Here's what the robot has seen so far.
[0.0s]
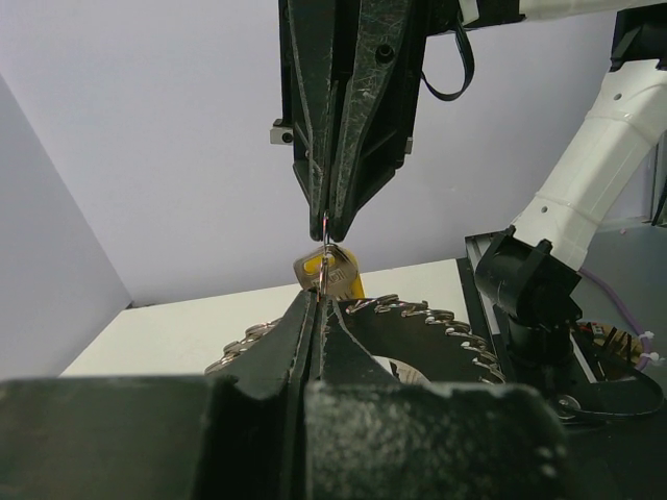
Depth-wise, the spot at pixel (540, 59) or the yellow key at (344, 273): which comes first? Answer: the yellow key at (344, 273)
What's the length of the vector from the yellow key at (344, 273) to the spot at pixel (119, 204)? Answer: approximately 0.798m
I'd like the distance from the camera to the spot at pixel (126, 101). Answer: approximately 0.717m
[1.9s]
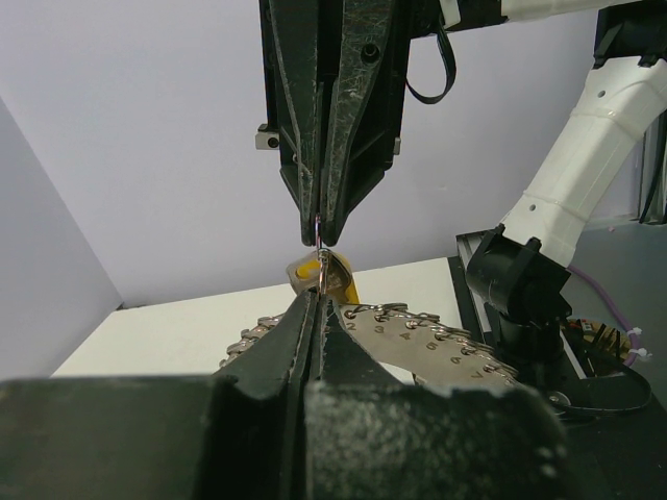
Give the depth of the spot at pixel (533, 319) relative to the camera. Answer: approximately 0.402m
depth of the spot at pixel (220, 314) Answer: approximately 0.746m
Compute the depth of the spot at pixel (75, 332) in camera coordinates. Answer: approximately 0.796m
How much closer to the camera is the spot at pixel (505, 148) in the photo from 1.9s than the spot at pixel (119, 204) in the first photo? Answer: 0.164m
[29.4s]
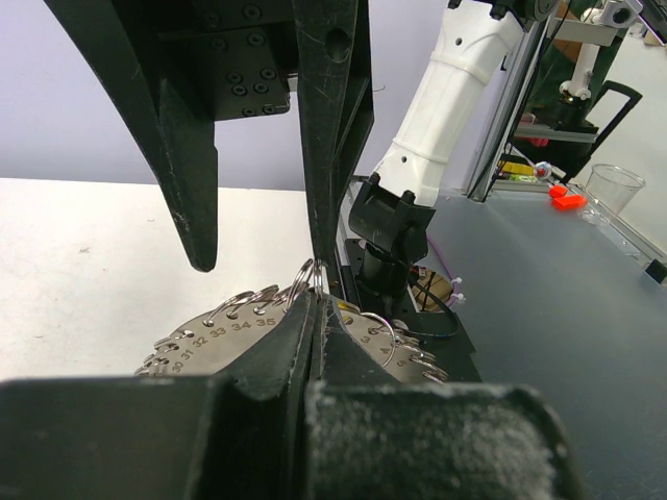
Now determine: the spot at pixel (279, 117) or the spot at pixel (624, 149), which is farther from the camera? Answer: the spot at pixel (624, 149)
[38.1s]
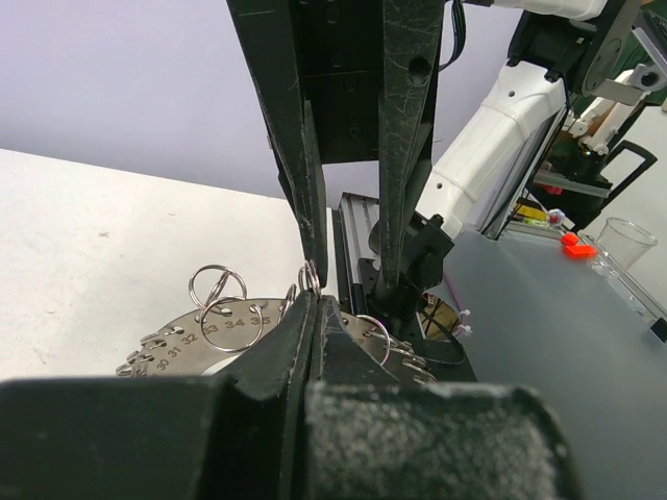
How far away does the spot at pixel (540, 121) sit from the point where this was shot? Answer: approximately 0.431m
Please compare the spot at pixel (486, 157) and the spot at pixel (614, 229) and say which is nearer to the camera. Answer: the spot at pixel (486, 157)
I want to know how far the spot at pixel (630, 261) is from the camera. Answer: approximately 0.738m
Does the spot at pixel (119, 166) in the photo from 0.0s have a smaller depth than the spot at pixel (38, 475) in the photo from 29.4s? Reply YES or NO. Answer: NO
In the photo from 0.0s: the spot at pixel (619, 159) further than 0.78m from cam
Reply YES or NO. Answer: NO
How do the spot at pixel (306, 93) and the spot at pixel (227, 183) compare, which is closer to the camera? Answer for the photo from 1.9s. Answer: the spot at pixel (306, 93)
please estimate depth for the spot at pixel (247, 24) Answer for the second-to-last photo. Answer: approximately 0.147m
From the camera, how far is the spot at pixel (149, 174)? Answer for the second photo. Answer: approximately 0.770m
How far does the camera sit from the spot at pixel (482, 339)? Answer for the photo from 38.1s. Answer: approximately 0.547m
